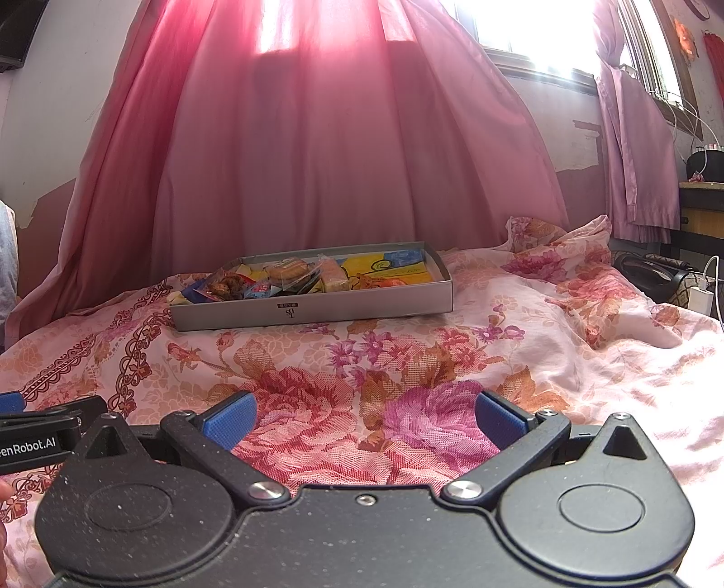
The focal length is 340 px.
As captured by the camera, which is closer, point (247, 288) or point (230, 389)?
point (230, 389)

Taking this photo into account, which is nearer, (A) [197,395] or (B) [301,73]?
(A) [197,395]

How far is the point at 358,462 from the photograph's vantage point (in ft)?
0.824

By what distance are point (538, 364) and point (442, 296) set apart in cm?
12.6

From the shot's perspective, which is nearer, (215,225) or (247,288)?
(247,288)

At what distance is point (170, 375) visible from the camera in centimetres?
32.9

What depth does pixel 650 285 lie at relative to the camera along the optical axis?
0.489 meters

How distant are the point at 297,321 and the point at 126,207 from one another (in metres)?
0.525

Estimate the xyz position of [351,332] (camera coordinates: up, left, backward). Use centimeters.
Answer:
(-2.1, 1.5, -35.4)

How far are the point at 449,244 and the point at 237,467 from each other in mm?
716

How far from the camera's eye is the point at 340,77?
1.869ft

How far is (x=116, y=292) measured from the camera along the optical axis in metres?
0.631

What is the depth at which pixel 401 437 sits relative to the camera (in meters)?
0.268

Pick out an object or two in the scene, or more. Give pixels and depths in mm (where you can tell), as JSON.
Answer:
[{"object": "shallow grey box", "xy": [312, 308], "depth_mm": 369}, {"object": "wooden table", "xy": [701, 203]}, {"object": "white charger", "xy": [703, 296]}, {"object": "dark bag", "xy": [652, 276], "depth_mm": 487}]

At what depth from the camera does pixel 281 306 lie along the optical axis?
1.209 feet

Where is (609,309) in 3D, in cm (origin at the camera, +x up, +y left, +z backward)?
(0.3, -30.6, -34.4)

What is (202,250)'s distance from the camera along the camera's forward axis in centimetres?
66.2

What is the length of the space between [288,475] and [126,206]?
2.159ft
